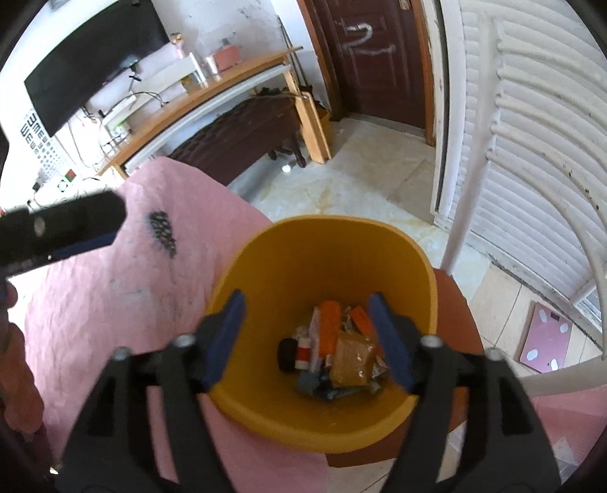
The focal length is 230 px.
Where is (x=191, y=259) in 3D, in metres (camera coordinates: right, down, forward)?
(-0.123, 0.022, 0.226)

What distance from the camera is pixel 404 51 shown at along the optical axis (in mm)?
962

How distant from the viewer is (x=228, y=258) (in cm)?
29.4

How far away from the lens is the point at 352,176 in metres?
1.30

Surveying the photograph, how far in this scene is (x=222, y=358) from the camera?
0.08m

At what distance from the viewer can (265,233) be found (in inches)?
10.66

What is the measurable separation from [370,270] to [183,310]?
21.8cm

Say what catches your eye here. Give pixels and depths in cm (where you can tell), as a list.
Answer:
- white louvred wardrobe (531, 133)
- black screen (94, 65)
- wooden table (197, 102): 80.6 cm
- yellow bin (323, 266): 31.3 cm
- dark brown door (376, 57): 114.1 cm

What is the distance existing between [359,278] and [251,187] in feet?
4.38

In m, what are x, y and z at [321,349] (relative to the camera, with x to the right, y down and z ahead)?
(0.022, 0.175, 0.338)

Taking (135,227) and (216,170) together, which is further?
(216,170)

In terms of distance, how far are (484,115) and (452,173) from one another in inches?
22.77

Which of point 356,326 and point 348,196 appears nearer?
point 356,326

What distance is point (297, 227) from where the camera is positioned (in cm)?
27.4

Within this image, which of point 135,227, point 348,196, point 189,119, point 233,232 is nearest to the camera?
point 135,227

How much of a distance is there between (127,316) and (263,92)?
5.319 ft

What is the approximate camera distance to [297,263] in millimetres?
309

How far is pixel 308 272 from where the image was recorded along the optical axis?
0.32 metres
